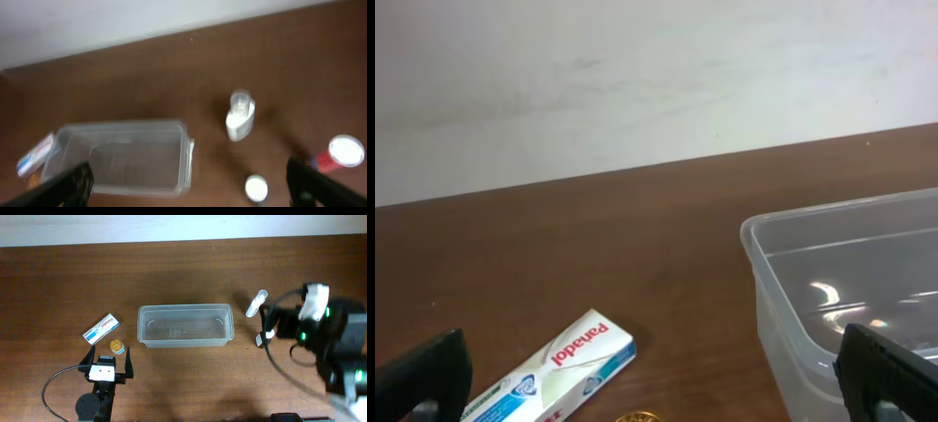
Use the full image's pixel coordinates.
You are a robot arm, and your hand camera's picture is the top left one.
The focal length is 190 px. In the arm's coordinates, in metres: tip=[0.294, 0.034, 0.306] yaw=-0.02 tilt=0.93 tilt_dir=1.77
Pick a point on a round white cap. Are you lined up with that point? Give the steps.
Round white cap: at (256, 187)
Where the gripper would land if lowered vertically: (227, 191)
Gap right in the picture ~ 0.048 m
Gap up in the picture ~ 0.002 m
Picture right, in the arm's axes = (cos(yaw), sin(yaw)) = (cos(-0.02), sin(-0.02)) = (1.000, -0.020)
Picture up, in the arm's axes = (-sin(yaw), cos(yaw)) = (0.020, 1.000)
Move = gap right * picture right + gap up * picture up = 0.048 * (1.000, -0.020) + 0.002 * (0.020, 1.000) = (0.048, 0.001) m
New position = tip + move = (0.294, 0.034) + (0.048, 0.001) = (0.342, 0.035) m
Distance to move = sqrt(0.048**2 + 0.001**2) = 0.048 m
Lined up (within 0.02 m)? 0.048 >= 0.02, so no
